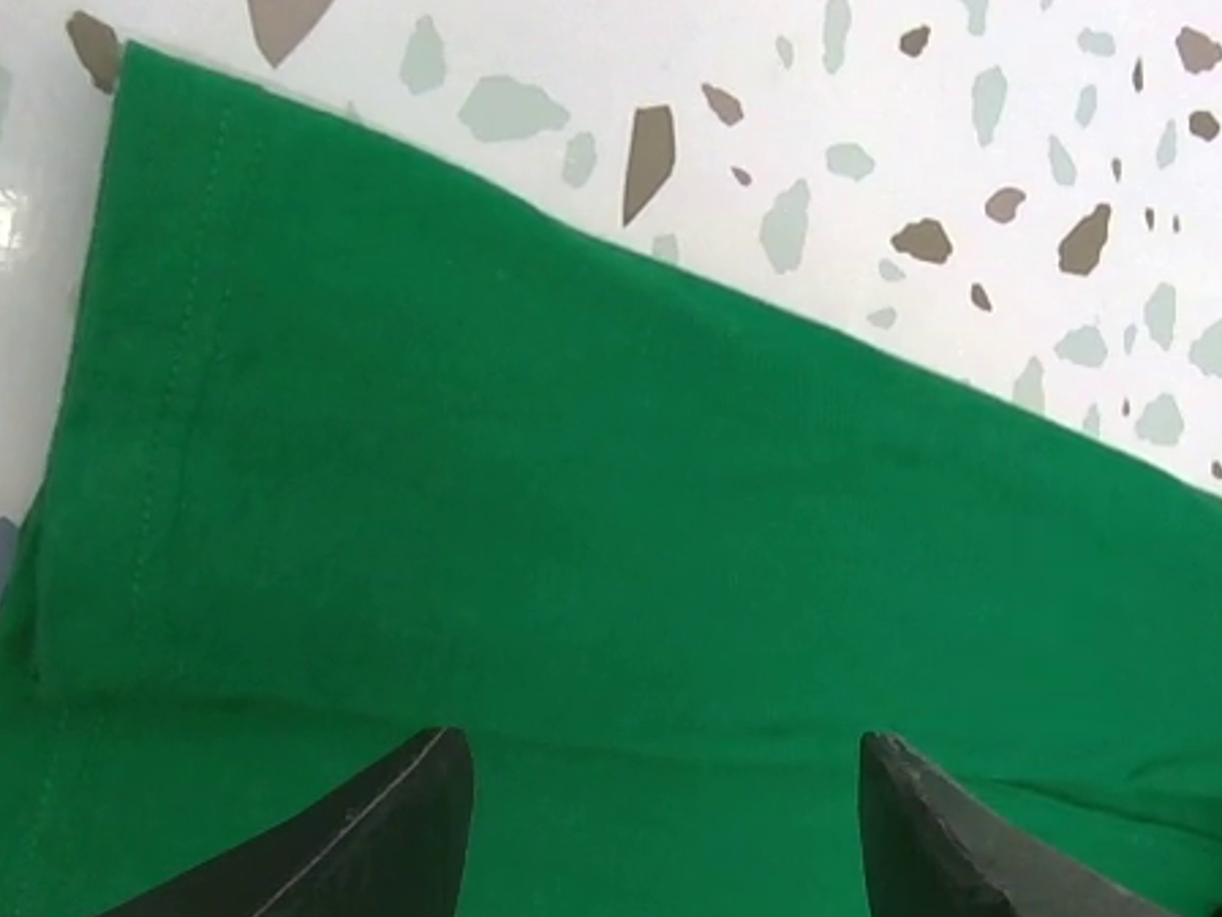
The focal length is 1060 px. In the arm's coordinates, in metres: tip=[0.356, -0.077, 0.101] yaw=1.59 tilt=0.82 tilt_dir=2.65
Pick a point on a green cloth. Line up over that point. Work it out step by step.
Green cloth: at (415, 458)
Spot straight below the gripper: (481, 635)
Offset right in the image ≈ -0.013 m
Offset up in the image ≈ 0.037 m
Image right, in the arm's axes = (cos(yaw), sin(yaw)) = (cos(1.59), sin(1.59)) = (-0.019, 1.000)
Image up, in the arm's axes = (-sin(yaw), cos(yaw)) = (-1.000, -0.019)
Move = offset right × image right + offset up × image up = -0.013 × (-0.019, 1.000) + 0.037 × (-1.000, -0.019) = (-0.037, -0.014) m
Goal = tip + move = (0.356, -0.077) + (-0.037, -0.014) = (0.319, -0.091) m
Distance to move = √((-0.037)² + (-0.014)²) = 0.040 m
Lined up before the move (within 0.02 m)? 0.040 ≥ 0.02, so no
